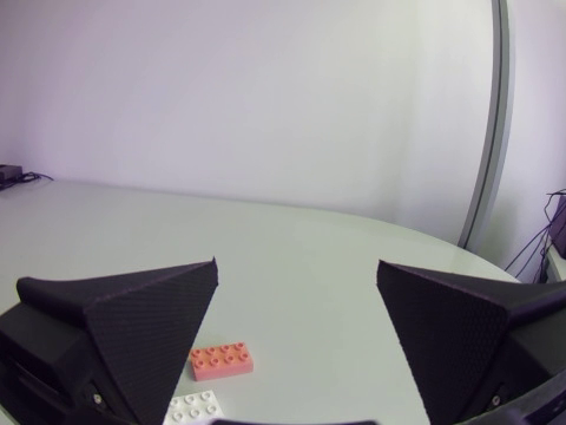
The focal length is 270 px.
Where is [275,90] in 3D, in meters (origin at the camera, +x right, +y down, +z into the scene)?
(-0.025, -0.339, 0.696)

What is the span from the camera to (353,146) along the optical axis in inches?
29.45

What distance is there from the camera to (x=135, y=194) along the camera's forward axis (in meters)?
0.744

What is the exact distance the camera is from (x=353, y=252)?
556 mm

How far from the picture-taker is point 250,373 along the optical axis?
0.253 metres

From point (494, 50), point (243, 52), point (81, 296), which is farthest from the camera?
point (243, 52)

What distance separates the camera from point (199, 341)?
11.23 inches

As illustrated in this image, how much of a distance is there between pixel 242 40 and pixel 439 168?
0.729 m

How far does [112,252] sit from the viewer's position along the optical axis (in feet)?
1.416

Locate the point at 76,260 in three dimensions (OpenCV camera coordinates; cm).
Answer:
(-37.6, 9.1, 37.5)

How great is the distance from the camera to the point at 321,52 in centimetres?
65.6

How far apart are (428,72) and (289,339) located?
815mm

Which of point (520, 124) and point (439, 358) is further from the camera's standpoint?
point (520, 124)

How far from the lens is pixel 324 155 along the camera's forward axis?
29.83 inches

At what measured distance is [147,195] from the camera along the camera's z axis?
751 millimetres

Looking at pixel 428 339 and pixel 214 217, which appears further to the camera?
pixel 214 217

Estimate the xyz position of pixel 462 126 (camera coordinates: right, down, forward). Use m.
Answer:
(0.594, -0.279, 0.713)

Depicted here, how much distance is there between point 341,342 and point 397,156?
24.61 inches

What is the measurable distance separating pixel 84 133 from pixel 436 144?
1.199 meters

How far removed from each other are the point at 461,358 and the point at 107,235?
60.4cm

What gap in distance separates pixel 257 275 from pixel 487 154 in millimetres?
617

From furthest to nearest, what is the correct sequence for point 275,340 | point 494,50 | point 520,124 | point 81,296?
point 520,124, point 494,50, point 275,340, point 81,296

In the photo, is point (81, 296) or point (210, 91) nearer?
point (81, 296)
